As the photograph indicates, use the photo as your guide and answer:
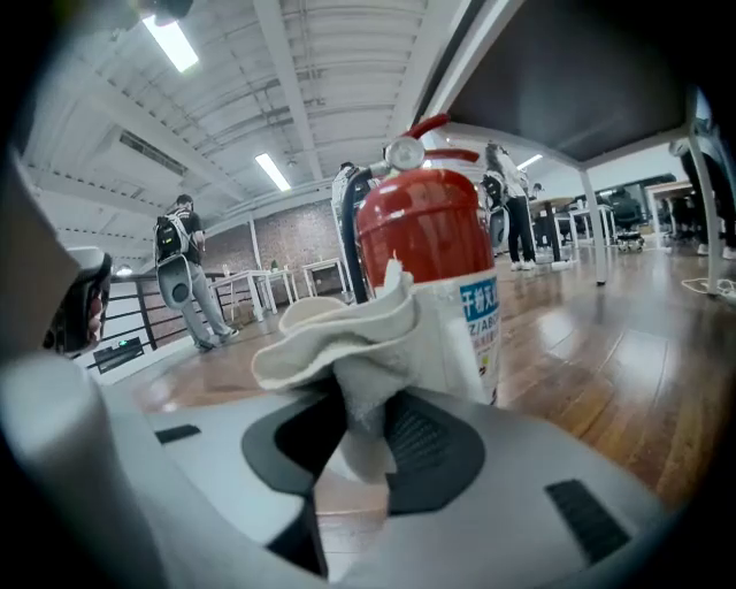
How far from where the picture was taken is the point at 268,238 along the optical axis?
3.944m

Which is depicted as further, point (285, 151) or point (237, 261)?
point (237, 261)

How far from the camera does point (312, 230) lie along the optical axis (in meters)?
4.048

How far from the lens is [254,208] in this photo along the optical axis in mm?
3772

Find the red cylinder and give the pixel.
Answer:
(428, 266)

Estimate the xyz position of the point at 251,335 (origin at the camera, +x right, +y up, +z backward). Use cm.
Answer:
(-118.1, -44.2, -156.1)

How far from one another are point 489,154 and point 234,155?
12.918 ft

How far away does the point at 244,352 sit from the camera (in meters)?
1.058

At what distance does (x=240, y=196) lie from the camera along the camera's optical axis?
10.348 feet

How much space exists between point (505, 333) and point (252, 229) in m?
5.047

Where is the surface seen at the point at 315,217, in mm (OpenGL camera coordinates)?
(-1261, 1837, -4011)

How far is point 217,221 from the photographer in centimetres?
364.8

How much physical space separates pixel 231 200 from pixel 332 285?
334.8 cm

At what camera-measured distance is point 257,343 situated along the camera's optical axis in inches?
48.66

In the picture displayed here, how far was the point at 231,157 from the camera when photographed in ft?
7.139

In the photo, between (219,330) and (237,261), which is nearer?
(219,330)

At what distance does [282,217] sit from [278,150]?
1697 mm

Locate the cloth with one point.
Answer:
(351, 333)

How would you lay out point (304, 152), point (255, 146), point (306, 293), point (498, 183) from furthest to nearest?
point (306, 293) → point (304, 152) → point (255, 146) → point (498, 183)
